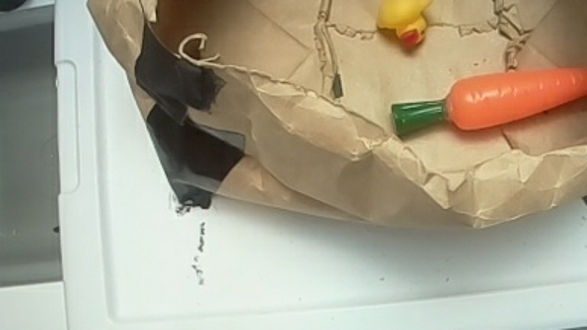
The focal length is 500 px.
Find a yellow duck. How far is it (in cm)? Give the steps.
Pixel: (401, 9)
Edge pixels: (380, 10), (423, 18)
Size in the image = √((423 - 380)² + (18 - 10)²) = 44 px
Physical size ≈ 2.6 cm
Distance from the camera = focal length × physical size / size in the image = 500 × 2.6 / 44 = 29.5 cm
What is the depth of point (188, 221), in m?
0.304
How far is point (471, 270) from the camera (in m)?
0.294
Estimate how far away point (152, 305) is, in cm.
30.0
